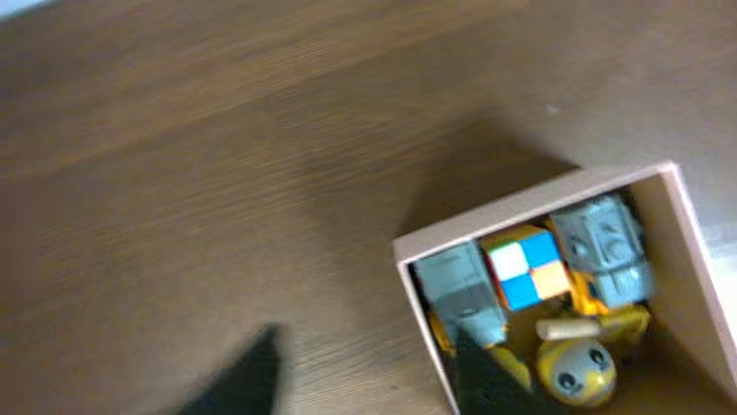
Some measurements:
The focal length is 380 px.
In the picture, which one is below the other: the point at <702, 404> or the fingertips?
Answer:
The point at <702, 404>.
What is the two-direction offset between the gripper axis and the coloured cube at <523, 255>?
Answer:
119 mm to the right; 88 mm down.
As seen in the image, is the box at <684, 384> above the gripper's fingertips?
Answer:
No.
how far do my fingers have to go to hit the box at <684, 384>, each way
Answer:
242 mm to the right; 174 mm down; 126 mm forward.
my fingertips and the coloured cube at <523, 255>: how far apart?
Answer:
228 mm.
